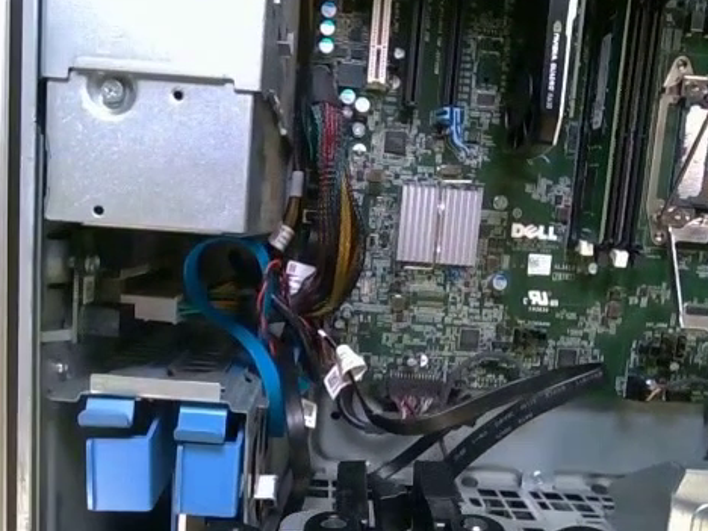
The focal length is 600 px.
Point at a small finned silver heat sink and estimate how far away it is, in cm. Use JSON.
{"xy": [442, 221], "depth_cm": 32.2}
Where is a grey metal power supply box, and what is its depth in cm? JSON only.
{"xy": [161, 80], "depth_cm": 17.9}
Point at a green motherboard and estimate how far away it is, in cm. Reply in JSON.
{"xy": [492, 277], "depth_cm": 33.1}
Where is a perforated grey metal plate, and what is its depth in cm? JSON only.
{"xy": [522, 504], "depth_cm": 33.8}
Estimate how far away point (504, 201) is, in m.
0.328
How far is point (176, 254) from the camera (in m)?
0.281
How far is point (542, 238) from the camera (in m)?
0.333
